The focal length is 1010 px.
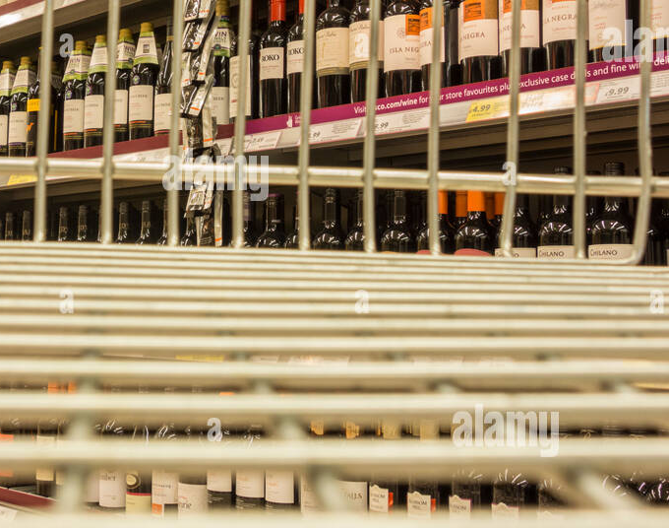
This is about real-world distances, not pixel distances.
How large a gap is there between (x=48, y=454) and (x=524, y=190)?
35.5 inches

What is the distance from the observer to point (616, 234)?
2143 mm

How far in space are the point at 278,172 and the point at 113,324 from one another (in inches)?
27.5

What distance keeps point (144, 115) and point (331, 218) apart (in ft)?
2.12

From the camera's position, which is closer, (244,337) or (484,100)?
(244,337)

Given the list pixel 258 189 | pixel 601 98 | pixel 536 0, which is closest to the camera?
pixel 601 98

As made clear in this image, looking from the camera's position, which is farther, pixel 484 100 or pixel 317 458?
pixel 484 100

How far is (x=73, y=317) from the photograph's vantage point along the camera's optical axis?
18.3 inches

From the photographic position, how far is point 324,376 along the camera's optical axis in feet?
1.15

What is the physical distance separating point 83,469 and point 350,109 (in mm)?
1937

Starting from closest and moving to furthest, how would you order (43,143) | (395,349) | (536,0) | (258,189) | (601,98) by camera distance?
(395,349), (43,143), (601,98), (536,0), (258,189)

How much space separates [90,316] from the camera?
18.3 inches

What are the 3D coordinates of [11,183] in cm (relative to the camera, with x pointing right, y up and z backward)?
(-96, 24, -290)

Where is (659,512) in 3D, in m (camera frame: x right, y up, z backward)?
(0.07, -0.05, -0.23)

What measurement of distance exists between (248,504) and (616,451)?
224cm

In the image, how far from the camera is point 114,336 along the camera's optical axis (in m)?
0.42

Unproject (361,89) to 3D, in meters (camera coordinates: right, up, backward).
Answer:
(0.06, 0.40, -2.28)

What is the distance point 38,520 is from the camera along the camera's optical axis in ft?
0.66

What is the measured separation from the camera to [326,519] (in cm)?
21

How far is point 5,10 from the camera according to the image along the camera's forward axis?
3053mm

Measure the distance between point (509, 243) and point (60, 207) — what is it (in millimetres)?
2930

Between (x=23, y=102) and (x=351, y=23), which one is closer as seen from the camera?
(x=351, y=23)

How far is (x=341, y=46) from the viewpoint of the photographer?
91.8 inches
